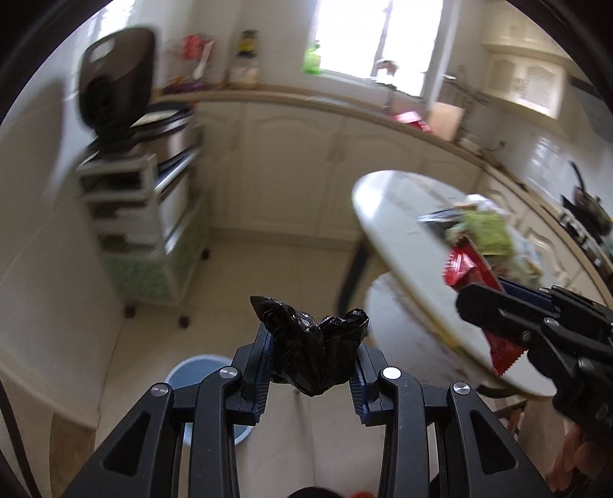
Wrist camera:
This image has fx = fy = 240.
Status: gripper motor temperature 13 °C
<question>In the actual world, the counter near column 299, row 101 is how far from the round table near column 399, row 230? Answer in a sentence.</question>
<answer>The distance separating the counter near column 299, row 101 and the round table near column 399, row 230 is roughly 80.0 cm.</answer>
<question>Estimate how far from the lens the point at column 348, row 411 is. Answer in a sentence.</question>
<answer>The point at column 348, row 411 has a depth from the camera of 74.7 cm.</answer>
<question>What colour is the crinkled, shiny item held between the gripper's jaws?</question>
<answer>The item held between the jaws is black.</answer>
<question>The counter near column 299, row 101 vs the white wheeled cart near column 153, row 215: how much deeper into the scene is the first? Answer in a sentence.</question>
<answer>The counter near column 299, row 101 is farther from the camera than the white wheeled cart near column 153, row 215 by 24.3 cm.</answer>
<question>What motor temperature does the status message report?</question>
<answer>The reported motor temperature is 13 °C.</answer>
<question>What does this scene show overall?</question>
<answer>It shows a kitchen with pale cabinets, a window and a worktop running around the walls. A black gripper in the foreground holds something dark, shiny and crinkled above the floor. There is a table with assorted items on the right and a rolling set of shelves on the left.</answer>
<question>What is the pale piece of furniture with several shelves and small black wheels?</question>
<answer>A rolling cart</answer>
